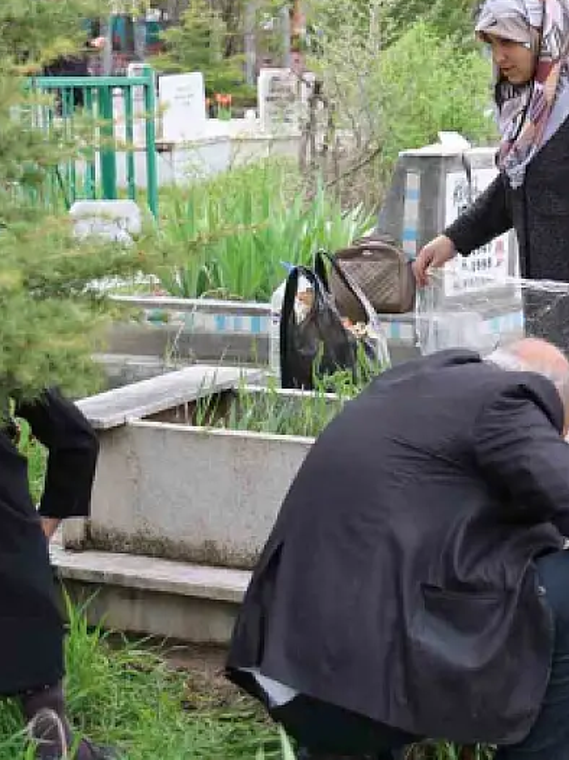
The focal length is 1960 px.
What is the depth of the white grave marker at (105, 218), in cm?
734.0
